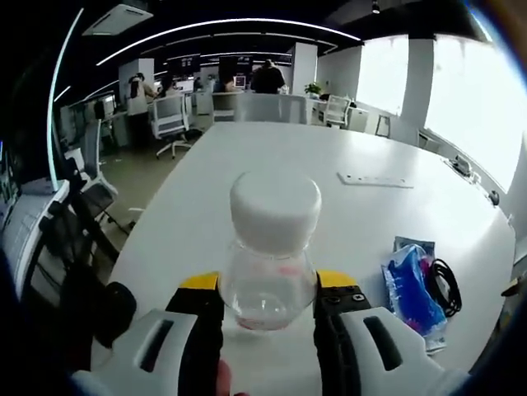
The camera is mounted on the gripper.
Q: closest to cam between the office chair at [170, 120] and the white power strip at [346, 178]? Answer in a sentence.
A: The white power strip is nearer the lens.
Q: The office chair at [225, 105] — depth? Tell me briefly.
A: Maybe 198.9 cm.
